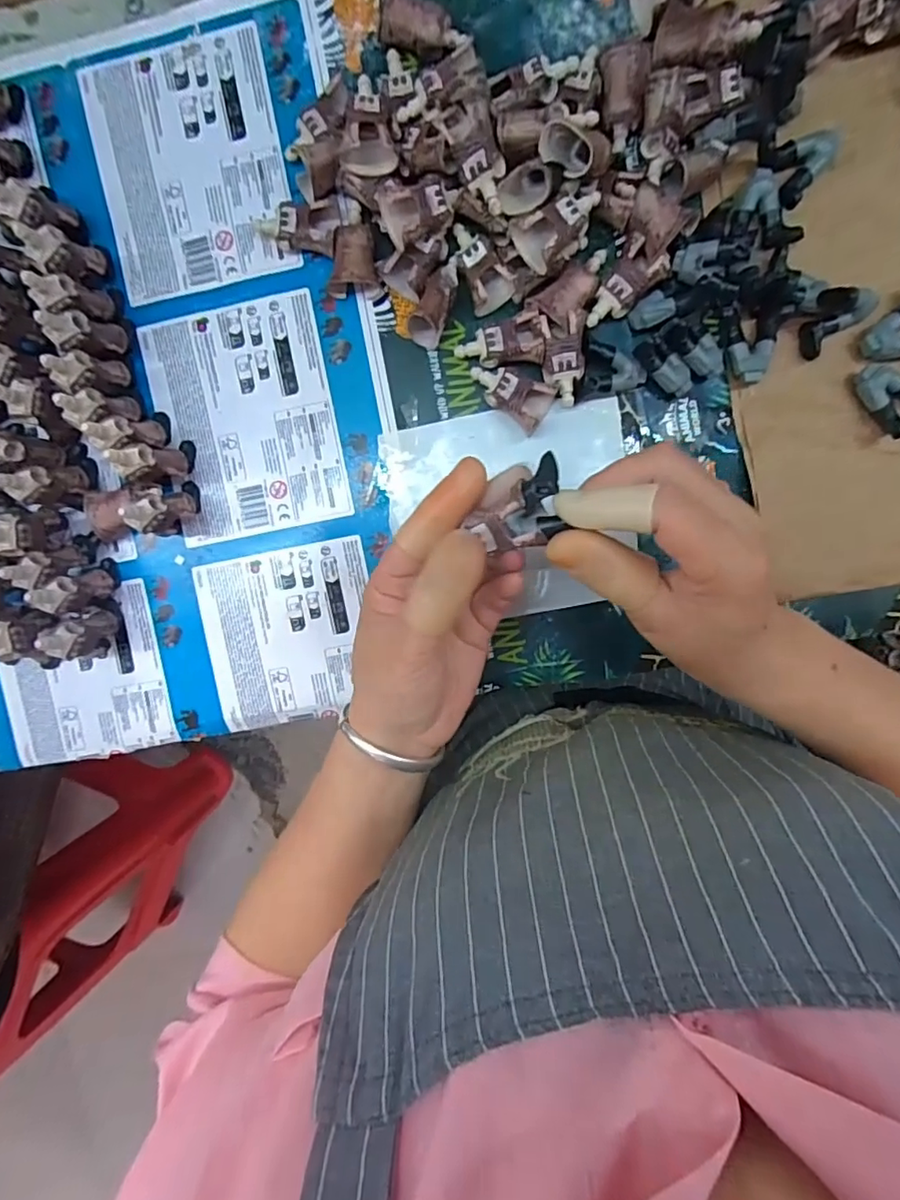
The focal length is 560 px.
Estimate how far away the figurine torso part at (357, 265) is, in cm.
31.9
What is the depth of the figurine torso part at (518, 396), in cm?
32.2
